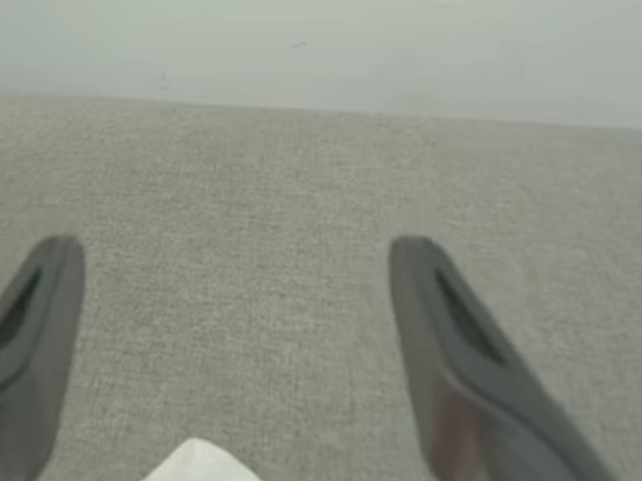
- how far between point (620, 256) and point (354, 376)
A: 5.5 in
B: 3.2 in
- A
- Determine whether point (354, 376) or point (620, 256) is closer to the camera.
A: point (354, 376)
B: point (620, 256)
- A
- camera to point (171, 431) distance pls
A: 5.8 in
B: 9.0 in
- B
